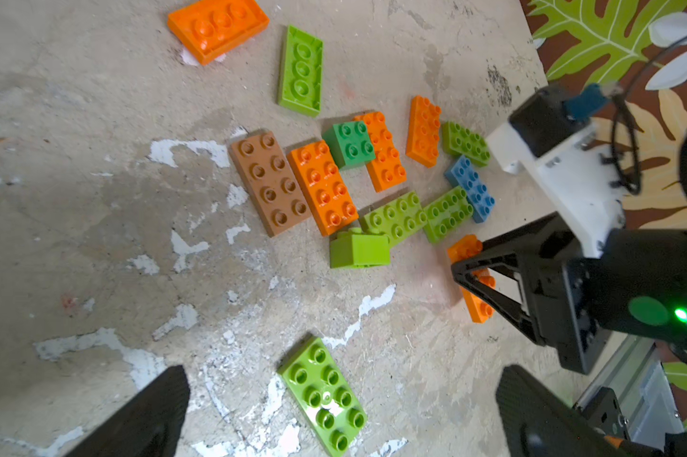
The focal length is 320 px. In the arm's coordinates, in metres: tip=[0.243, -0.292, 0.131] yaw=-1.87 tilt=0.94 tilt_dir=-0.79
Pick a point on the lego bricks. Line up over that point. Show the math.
Lego bricks: pixel (394, 214)
Spot straight below the gripper: (239, 352)
Offset right in the picture ≈ 0.114 m
Offset up in the picture ≈ 0.095 m
Picture right, in the arm's axes = (cos(yaw), sin(yaw)) = (cos(-1.87), sin(-1.87)) = (-0.295, -0.956)
Picture up, in the arm's axes = (-sin(yaw), cos(yaw)) = (0.956, -0.295)
Move = offset right × picture right + offset up × picture up = 0.114 × (-0.295, -0.956) + 0.095 × (0.956, -0.295) = (0.057, -0.137) m
Target = tip + move = (0.243, -0.292) + (0.057, -0.137) = (0.300, -0.429) m
Distance to move = √(0.057² + (-0.137)²) = 0.148 m
Lined up to begin with (within 0.02 m)? 0.148 ≥ 0.02, so no
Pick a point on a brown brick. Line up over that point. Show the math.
Brown brick: pixel (273, 182)
Spot straight below the gripper: (239, 352)
Offset right in the picture ≈ 0.010 m
Offset up in the picture ≈ 0.100 m
Picture right, in the arm's axes = (cos(yaw), sin(yaw)) = (cos(-1.87), sin(-1.87)) = (-0.295, -0.956)
Picture up, in the arm's axes = (-sin(yaw), cos(yaw)) = (0.956, -0.295)
Move = offset right × picture right + offset up × picture up = 0.010 × (-0.295, -0.956) + 0.100 × (0.956, -0.295) = (0.093, -0.039) m
Target = tip + move = (0.243, -0.292) + (0.093, -0.039) = (0.336, -0.331) m
Distance to move = √(0.093² + (-0.039)²) = 0.101 m
Lined up to begin with (within 0.02 m)? 0.101 ≥ 0.02, so no
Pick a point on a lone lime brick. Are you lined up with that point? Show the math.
Lone lime brick: pixel (324, 398)
Spot straight below the gripper: (239, 352)
Offset right in the picture ≈ 0.053 m
Offset up in the picture ≈ -0.027 m
Picture right, in the arm's axes = (cos(yaw), sin(yaw)) = (cos(-1.87), sin(-1.87)) = (-0.295, -0.956)
Picture up, in the arm's axes = (-sin(yaw), cos(yaw)) = (0.956, -0.295)
Move = offset right × picture right + offset up × picture up = 0.053 × (-0.295, -0.956) + (-0.027) × (0.956, -0.295) = (-0.041, -0.043) m
Target = tip + move = (0.243, -0.292) + (-0.041, -0.043) = (0.202, -0.335) m
Distance to move = √((-0.041)² + (-0.043)²) = 0.059 m
Lined up (within 0.02 m)? 0.059 ≥ 0.02, so no
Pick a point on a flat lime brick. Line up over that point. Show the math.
Flat lime brick: pixel (448, 214)
Spot straight below the gripper: (239, 352)
Offset right in the picture ≈ 0.183 m
Offset up in the picture ≈ 0.106 m
Picture right, in the arm's axes = (cos(yaw), sin(yaw)) = (cos(-1.87), sin(-1.87)) = (-0.295, -0.956)
Picture up, in the arm's axes = (-sin(yaw), cos(yaw)) = (0.956, -0.295)
Move = offset right × picture right + offset up × picture up = 0.183 × (-0.295, -0.956) + 0.106 × (0.956, -0.295) = (0.047, -0.206) m
Target = tip + move = (0.243, -0.292) + (0.047, -0.206) = (0.290, -0.498) m
Distance to move = √(0.047² + (-0.206)²) = 0.211 m
Lined up to begin with (within 0.02 m)? 0.211 ≥ 0.02, so no
